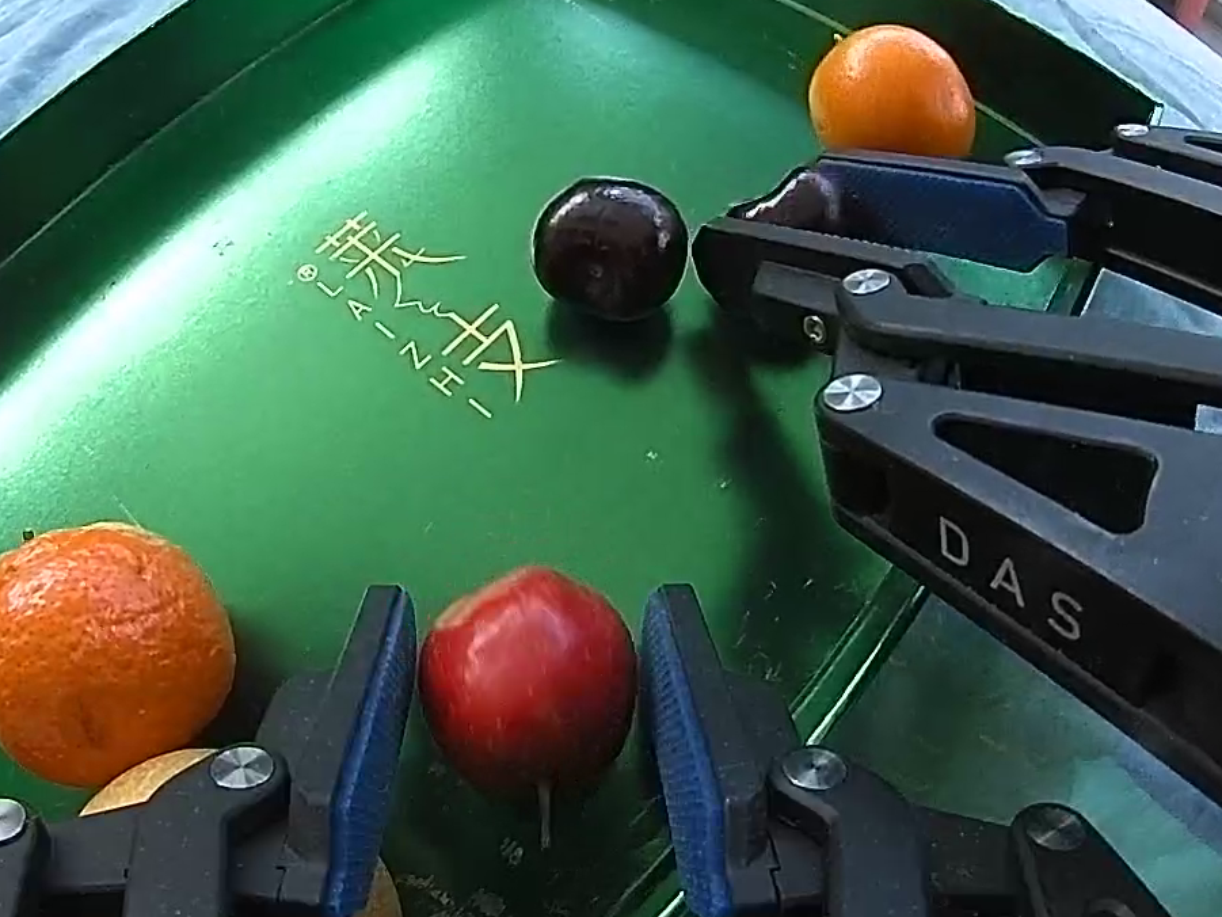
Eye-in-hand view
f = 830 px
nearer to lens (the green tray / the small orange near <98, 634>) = small orange
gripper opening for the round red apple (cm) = 3
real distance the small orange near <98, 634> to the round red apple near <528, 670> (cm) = 6
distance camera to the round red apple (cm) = 11
